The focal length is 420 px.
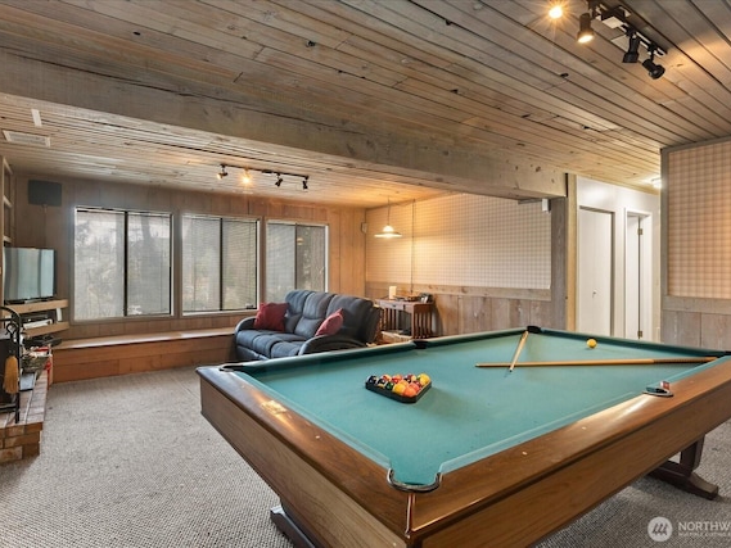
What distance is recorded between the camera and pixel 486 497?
0.88m

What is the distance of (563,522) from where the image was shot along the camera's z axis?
1.08m

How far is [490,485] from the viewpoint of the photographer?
3.02ft

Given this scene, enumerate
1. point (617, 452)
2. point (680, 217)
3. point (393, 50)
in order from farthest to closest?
1. point (680, 217)
2. point (393, 50)
3. point (617, 452)

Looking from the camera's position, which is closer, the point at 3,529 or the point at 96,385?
the point at 3,529

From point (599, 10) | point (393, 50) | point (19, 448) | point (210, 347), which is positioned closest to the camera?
point (599, 10)

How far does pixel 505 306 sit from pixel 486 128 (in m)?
2.78

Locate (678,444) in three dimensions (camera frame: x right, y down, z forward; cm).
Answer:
(115, 63, 156)

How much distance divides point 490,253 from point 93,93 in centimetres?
471

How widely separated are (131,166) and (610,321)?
6033 millimetres

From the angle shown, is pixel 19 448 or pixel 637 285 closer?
pixel 19 448

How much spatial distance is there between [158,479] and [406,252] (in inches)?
201

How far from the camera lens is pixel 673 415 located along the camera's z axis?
1499 millimetres

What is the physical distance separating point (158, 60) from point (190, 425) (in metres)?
2.68

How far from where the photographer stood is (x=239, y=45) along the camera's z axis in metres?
2.03

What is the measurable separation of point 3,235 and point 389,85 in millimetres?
4033

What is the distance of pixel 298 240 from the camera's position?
7.17m

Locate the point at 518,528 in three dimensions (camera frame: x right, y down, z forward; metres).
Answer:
(0.35, 0.58, 0.96)

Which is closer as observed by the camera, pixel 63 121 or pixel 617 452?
pixel 617 452

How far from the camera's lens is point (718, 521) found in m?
2.15

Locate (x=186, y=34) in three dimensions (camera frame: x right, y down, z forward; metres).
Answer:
(-0.84, -1.12, 1.92)

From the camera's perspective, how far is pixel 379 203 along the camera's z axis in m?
7.12

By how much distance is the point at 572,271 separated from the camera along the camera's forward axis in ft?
15.0
